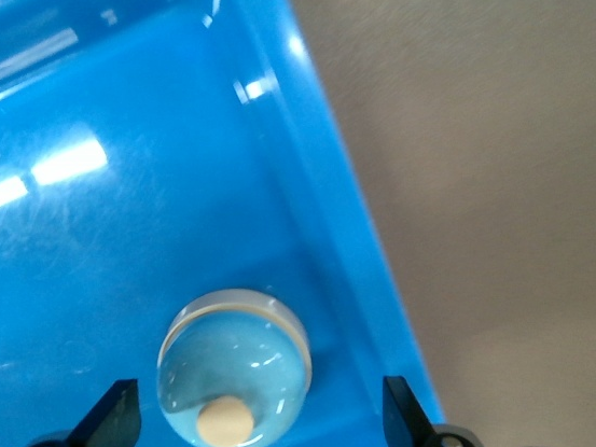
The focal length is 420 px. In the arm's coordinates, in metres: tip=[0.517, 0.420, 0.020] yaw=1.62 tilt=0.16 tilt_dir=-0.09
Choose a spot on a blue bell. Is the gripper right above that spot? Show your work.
Blue bell: pixel (234, 367)
Spot straight below the gripper: (260, 386)
Offset right in the picture: about -0.007 m
Offset up in the picture: about 0.018 m
Picture right, in the arm's axes = (cos(yaw), sin(yaw)) = (cos(1.62), sin(1.62)) = (-0.049, 0.999)
Picture up, in the arm's axes = (-sin(yaw), cos(yaw)) = (-0.999, -0.049)
Move = offset right * picture right + offset up * picture up = -0.007 * (-0.049, 0.999) + 0.018 * (-0.999, -0.049) = (-0.018, -0.008) m
Target = tip + move = (0.517, 0.420) + (-0.018, -0.008) = (0.499, 0.412) m
Length of the move = sqrt((-0.018)^2 + (-0.008)^2) = 0.01970 m
Lined up (within 0.02 m)? 0.01970 < 0.02, so yes
